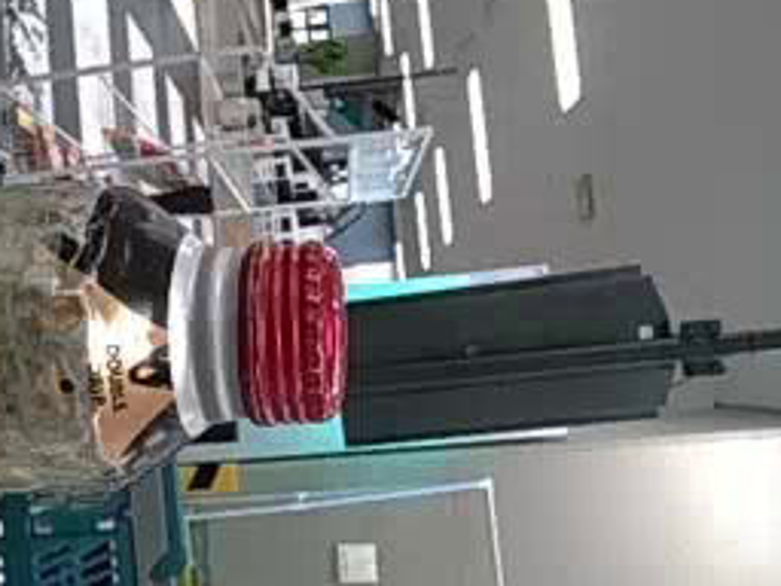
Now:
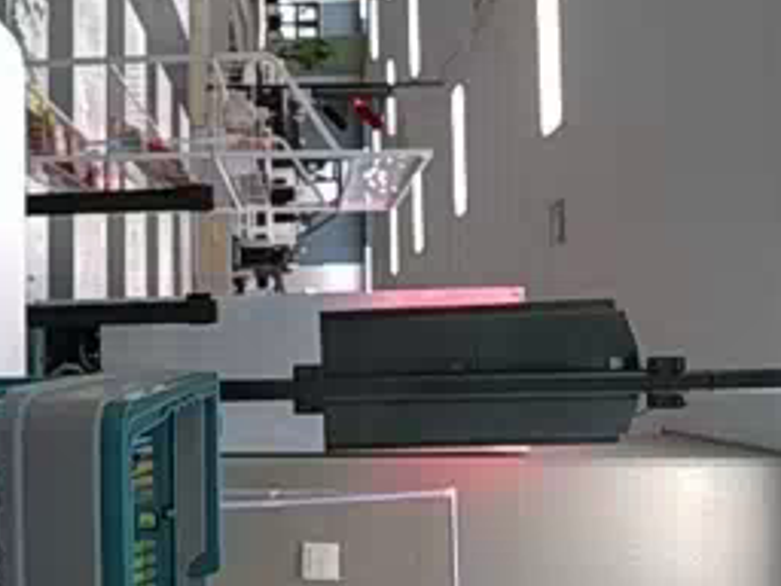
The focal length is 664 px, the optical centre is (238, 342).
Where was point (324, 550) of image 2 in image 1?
[360, 552]
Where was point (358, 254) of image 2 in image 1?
[388, 252]
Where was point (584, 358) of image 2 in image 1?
[612, 329]
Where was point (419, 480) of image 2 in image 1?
[453, 472]
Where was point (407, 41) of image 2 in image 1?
[419, 33]
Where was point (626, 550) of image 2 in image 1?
[681, 533]
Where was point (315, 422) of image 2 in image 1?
[336, 419]
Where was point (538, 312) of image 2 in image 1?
[562, 285]
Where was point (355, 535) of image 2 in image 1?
[391, 534]
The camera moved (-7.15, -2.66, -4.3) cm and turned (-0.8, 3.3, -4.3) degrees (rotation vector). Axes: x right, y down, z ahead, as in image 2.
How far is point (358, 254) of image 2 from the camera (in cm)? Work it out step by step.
Same point in image 1: (388, 252)
Lens distortion: small
Without the rotation = (388, 252) rotated by (0.8, -3.3, 4.3) degrees = (355, 254)
Parallax in x = 355 - 358 = -3 px, too small to triangulate
Estimated depth: about 661.7 cm
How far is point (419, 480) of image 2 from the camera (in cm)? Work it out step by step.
Same point in image 1: (453, 472)
Lens distortion: small
Without the rotation = (453, 472) rotated by (0.8, -3.3, 4.3) degrees = (401, 474)
Parallax in x = 401 - 419 = -18 px
Pixels from centre = 401 - 238 = 163 px
Depth = (focal length * move right - pixels from centre * move ahead) / parallax = (664 * (-7.15) - 163 * (-4.3)) / (-18) = (-4747.6 - (-700.9)) / (-18) = -4046.7 / (-18) = 224.8 cm
